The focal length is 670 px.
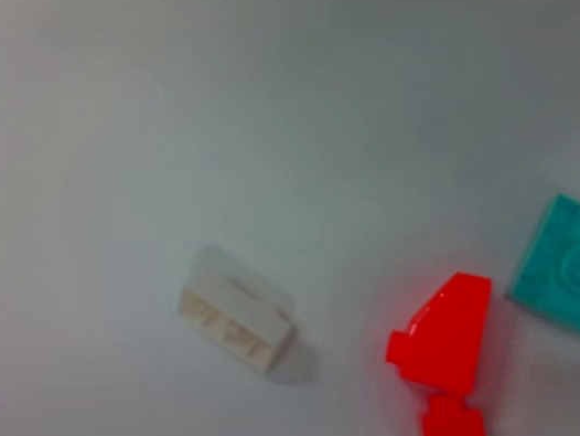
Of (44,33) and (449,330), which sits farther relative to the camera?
(44,33)

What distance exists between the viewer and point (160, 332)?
0.642 feet

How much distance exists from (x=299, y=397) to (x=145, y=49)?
11.6cm

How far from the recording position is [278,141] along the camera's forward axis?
20.2cm

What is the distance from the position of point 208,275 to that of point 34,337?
2.18 inches

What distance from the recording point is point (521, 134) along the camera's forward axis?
19.7 centimetres

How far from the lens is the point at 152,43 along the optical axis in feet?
0.693

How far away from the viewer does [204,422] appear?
0.190 m

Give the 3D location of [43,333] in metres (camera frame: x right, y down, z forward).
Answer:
(-0.072, 0.034, 0.198)

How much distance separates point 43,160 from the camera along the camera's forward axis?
0.207m

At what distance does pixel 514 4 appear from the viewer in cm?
20.4

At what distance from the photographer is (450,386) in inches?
6.86

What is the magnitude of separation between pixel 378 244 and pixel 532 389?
0.189ft

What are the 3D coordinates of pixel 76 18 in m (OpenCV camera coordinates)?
(-0.068, -0.063, 0.215)

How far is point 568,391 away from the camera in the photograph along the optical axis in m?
0.184

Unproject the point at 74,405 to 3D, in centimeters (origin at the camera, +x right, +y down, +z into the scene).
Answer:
(-6.2, 5.4, 19.4)

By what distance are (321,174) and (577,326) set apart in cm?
8.2

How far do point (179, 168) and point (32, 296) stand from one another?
5.8cm

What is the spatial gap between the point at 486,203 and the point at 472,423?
2.43 inches
